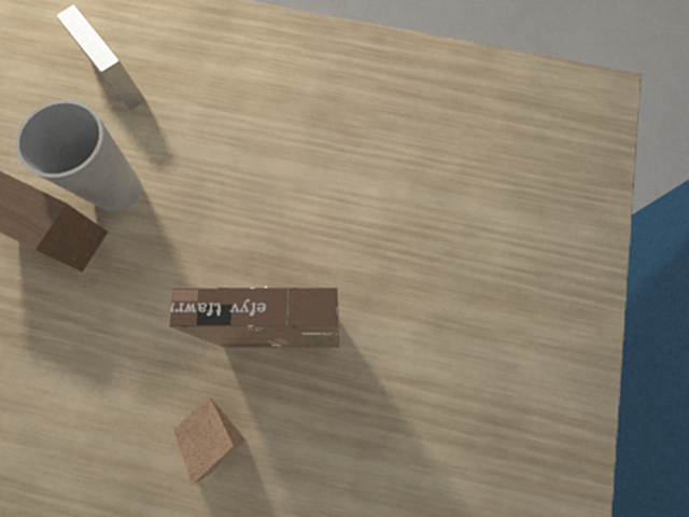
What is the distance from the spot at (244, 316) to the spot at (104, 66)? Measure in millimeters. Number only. 312
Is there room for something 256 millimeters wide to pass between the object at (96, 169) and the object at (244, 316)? No
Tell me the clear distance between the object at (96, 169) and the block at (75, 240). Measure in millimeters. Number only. 10
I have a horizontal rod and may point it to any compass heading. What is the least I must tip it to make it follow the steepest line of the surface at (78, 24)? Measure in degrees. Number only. 0
